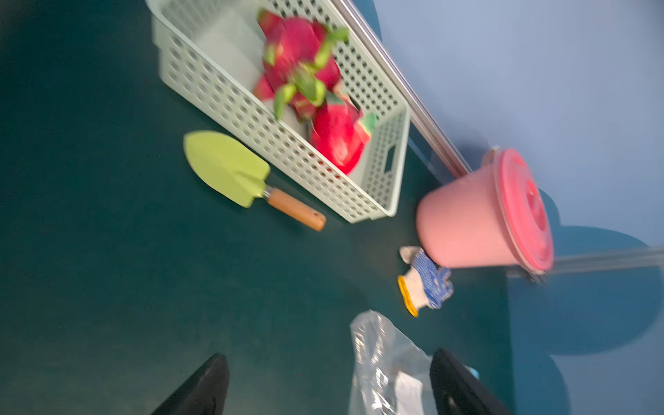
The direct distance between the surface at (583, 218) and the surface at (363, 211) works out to 71.8 centimeters.
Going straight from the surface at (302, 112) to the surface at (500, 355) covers 76.7 centimeters.
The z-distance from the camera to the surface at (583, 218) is 64.2 centimeters.
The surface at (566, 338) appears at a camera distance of 62.8 centimeters.
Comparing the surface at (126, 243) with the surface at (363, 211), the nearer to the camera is the surface at (126, 243).
